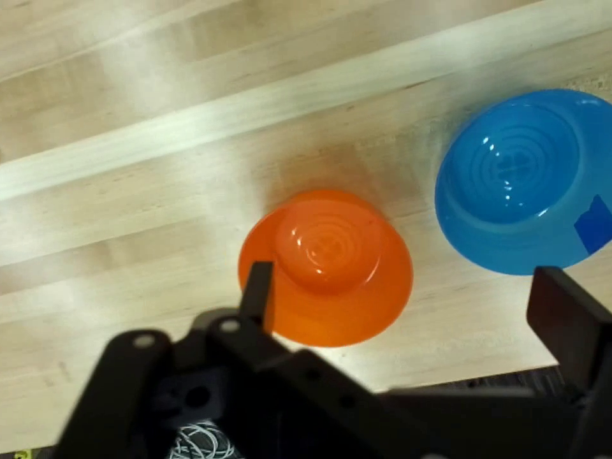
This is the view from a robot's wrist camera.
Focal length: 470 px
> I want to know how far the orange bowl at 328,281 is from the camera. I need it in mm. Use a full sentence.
The range from the camera to the orange bowl at 328,281 is 372 mm.
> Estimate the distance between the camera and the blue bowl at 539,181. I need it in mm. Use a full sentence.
From the viewpoint of this photo, the blue bowl at 539,181 is 321 mm away.
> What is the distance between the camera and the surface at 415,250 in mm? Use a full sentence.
Measured from the camera, the surface at 415,250 is 361 mm away.
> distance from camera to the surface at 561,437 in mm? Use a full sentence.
The distance between the camera and the surface at 561,437 comes out to 82 mm.
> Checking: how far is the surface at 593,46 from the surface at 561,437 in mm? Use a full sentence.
The surface at 593,46 and the surface at 561,437 are 285 mm apart.
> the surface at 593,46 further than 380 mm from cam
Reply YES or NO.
NO
